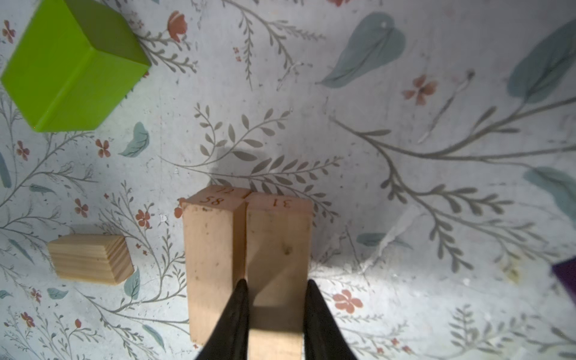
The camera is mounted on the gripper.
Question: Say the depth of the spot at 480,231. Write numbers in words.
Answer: nine centimetres

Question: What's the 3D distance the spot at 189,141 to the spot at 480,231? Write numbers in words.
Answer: fourteen centimetres

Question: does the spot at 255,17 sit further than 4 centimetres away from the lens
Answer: yep

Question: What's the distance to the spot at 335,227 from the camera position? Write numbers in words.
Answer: ten centimetres

